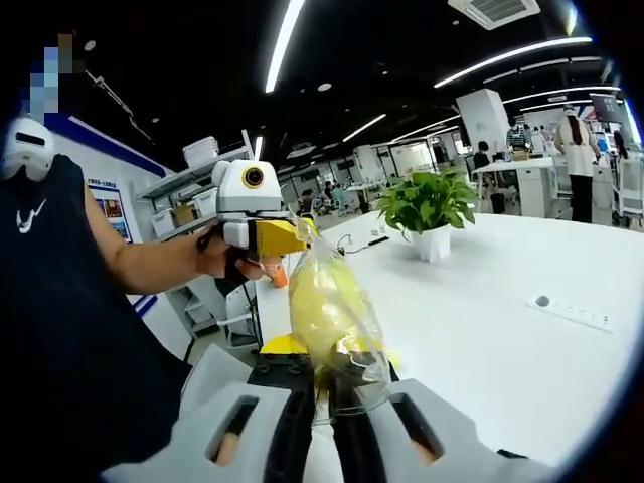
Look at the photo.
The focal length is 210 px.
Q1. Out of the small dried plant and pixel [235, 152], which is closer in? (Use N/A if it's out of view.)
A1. N/A

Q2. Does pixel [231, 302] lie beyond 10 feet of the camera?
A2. Nope.

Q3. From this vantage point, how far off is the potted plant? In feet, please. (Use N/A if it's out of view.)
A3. 1.9

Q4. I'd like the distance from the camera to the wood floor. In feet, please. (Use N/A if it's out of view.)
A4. N/A

